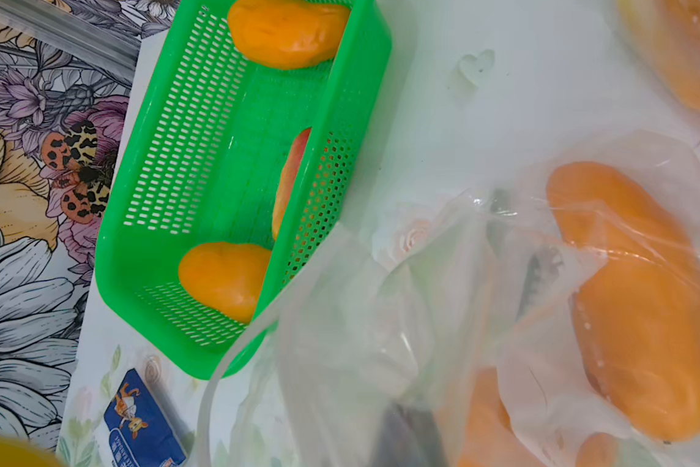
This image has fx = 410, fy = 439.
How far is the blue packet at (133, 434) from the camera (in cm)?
41.0
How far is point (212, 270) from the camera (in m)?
0.371
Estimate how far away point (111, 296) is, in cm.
39.1
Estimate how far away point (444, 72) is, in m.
0.388
